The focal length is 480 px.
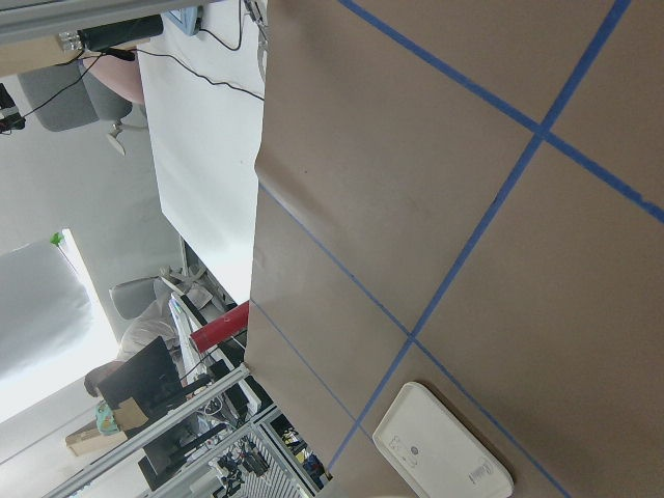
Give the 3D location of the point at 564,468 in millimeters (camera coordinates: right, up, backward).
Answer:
(297, -283, -613)

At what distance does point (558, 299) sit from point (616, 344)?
6.8cm

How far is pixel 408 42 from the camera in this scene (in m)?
0.50

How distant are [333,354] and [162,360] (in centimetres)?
146.3

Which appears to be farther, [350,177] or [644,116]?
[350,177]

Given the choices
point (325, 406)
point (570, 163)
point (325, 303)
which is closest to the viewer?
point (570, 163)

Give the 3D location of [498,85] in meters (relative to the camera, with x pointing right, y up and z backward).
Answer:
(0.155, 0.152, -0.449)

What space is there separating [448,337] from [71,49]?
1.01 m

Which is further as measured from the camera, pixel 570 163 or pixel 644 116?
pixel 570 163

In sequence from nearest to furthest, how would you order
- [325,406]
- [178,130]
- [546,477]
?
[546,477] < [325,406] < [178,130]

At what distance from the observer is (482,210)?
528 mm

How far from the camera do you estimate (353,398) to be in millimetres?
1013

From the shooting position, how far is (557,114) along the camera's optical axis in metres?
0.42

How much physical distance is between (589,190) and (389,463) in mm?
785

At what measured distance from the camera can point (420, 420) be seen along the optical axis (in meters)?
0.83

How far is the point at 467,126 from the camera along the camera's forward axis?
0.49 meters

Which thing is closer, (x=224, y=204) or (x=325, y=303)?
(x=325, y=303)

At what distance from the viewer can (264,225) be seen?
3.162 feet

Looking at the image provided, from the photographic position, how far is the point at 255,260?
1.08 m

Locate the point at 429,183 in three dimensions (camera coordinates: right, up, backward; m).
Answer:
(0.114, 0.077, -0.571)

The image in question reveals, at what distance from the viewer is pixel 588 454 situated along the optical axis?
22.48 inches

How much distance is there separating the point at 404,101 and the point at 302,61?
0.18 m

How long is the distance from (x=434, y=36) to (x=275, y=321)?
80.9cm
